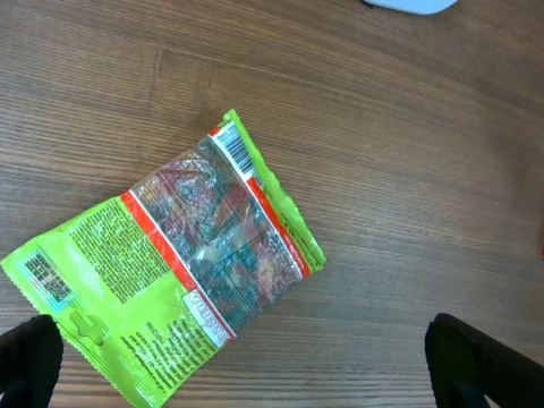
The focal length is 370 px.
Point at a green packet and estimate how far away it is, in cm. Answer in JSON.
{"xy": [160, 271], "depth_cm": 24.7}
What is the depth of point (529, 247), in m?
0.39
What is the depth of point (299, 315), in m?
0.30
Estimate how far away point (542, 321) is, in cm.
40.3
